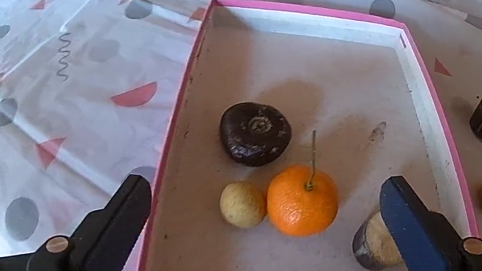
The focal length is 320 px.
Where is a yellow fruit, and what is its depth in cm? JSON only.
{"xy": [242, 206], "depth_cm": 16.3}
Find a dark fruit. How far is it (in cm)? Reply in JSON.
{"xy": [254, 131], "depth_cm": 19.6}
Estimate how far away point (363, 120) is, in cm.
23.9
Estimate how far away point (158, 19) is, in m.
0.302
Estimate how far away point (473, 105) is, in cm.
27.4
